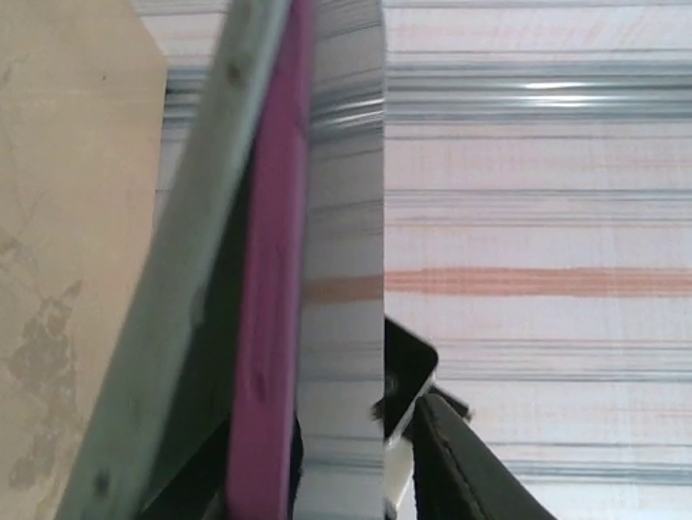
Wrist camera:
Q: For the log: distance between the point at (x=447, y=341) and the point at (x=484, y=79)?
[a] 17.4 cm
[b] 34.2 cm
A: b
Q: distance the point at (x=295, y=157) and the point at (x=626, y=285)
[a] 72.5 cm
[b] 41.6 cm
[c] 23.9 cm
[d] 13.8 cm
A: a
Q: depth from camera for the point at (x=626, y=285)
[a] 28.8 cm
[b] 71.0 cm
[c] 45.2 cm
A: b
